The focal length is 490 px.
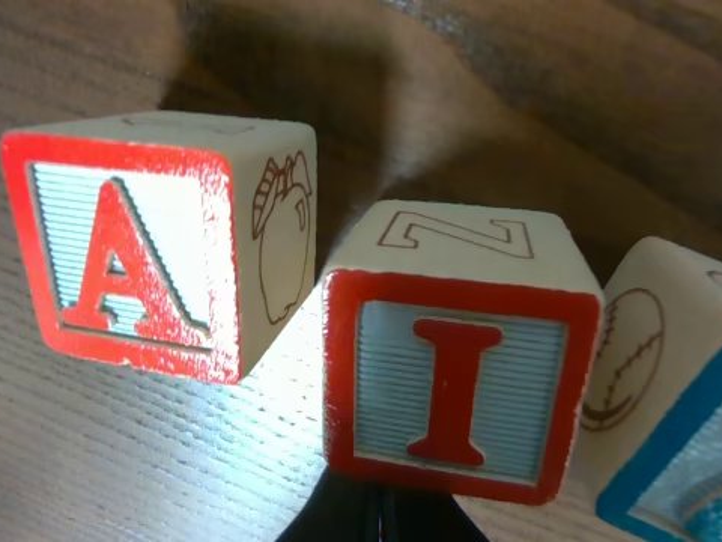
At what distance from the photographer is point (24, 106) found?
89 millimetres

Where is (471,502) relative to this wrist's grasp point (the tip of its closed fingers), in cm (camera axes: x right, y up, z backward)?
(2.1, -1.4, -0.7)

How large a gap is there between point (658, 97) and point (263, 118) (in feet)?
0.193

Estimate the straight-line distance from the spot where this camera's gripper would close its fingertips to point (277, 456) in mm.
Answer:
25

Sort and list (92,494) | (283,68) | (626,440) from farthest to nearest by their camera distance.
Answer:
(92,494) > (283,68) > (626,440)

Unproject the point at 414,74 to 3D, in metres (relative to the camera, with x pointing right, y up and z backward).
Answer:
(0.008, 0.029, -0.072)

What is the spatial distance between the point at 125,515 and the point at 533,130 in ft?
0.436

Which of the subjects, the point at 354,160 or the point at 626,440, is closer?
the point at 626,440

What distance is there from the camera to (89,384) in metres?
0.113

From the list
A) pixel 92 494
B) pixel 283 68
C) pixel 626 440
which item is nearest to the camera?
pixel 626 440

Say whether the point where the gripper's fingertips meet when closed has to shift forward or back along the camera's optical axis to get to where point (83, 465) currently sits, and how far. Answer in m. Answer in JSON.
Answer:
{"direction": "forward", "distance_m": 0.029}

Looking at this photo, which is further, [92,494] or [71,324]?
[92,494]

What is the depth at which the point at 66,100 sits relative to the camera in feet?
0.284

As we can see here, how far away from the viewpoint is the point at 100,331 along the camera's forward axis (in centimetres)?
6.4

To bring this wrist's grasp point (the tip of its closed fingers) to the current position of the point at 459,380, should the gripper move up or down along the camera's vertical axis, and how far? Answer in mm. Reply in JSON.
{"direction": "up", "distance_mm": 22}

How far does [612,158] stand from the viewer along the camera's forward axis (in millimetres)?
70

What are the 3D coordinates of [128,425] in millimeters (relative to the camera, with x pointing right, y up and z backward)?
(-54, -36, -115)

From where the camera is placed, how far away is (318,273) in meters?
0.088

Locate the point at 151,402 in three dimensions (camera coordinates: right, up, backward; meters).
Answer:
(-0.047, -0.030, -0.110)

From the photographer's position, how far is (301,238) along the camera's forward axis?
77mm

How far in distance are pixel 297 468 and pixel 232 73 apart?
3.20 inches

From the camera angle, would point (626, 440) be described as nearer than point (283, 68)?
Yes

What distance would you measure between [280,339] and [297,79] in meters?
0.048

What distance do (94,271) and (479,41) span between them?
0.060 metres

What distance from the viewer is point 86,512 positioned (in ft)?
0.427

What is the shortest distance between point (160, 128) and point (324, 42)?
0.092 feet

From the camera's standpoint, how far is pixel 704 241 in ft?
0.237
